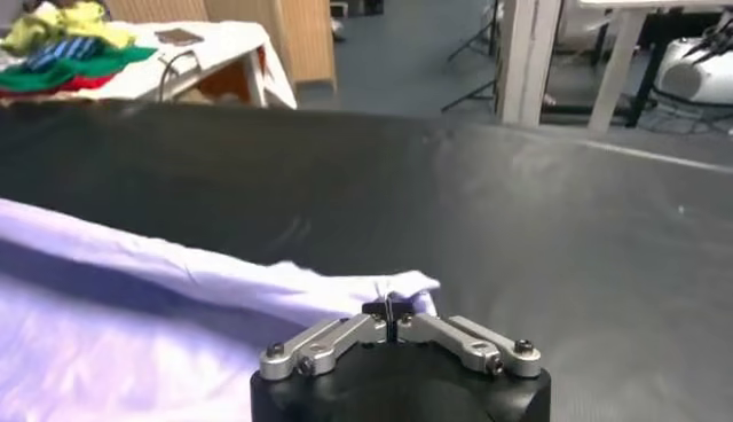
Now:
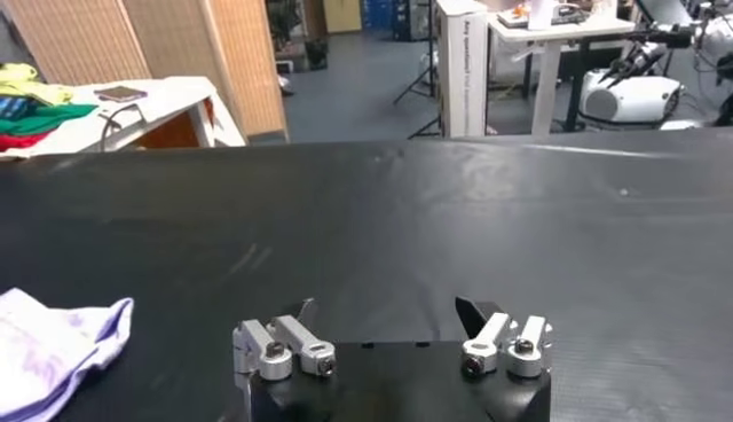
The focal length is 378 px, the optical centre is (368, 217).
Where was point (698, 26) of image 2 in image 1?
out of view
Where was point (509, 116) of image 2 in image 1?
[572, 85]
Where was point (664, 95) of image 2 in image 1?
out of view
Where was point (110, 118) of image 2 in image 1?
[169, 64]
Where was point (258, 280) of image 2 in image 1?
[299, 254]
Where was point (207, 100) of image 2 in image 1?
[260, 49]
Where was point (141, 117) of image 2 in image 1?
[197, 64]
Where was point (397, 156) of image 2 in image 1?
[446, 137]
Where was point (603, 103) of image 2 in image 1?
[683, 80]
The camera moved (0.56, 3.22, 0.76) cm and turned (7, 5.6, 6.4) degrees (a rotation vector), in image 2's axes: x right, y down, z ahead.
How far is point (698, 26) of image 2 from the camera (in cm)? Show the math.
Match in image 1: out of view, so can't triangulate
Depth by eye ≈ 118.0 cm
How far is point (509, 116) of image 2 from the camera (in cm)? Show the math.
Match in image 1: (572, 85)
Lens distortion: small
With the camera's turn undone = (572, 85) rotated by (-7, -5.6, -6.4) degrees = (508, 121)
Shift in y = 121 - 116 = 5 px, too small to triangulate
Depth by eye ≈ 280.8 cm
